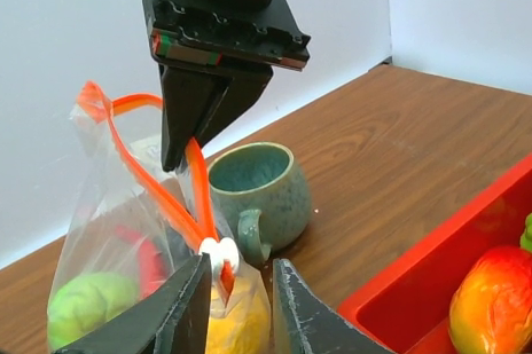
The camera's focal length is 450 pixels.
**Is the breadth of the green mug smaller than 2 inches? (yes/no)**
no

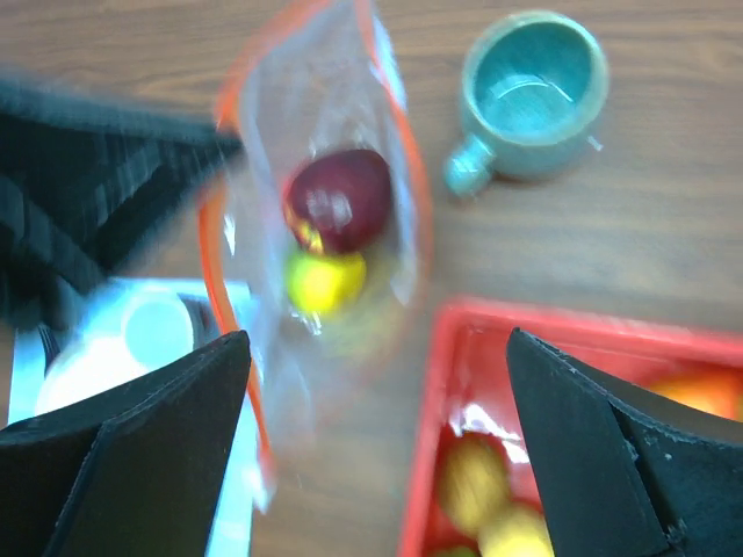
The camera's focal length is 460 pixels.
**Is the breadth of the golden fruit seen at (473, 478) smaller than 1 inch? (yes/no)**
no

